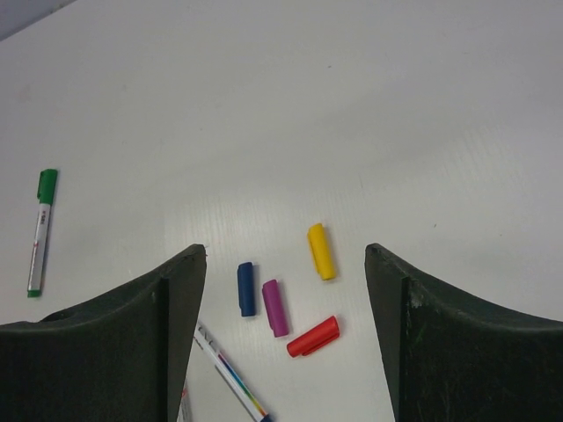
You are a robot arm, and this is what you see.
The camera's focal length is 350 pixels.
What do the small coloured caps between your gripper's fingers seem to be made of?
Plastic

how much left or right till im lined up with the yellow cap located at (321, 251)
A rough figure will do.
Right: 26 millimetres

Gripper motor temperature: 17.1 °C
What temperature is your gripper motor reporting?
17.1 °C

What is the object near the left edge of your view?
It is a whiteboard marker with a white barrel and a green cap.

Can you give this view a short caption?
A robot gripper hovers over a pale surface scattered with markers and loose, colourful caps.

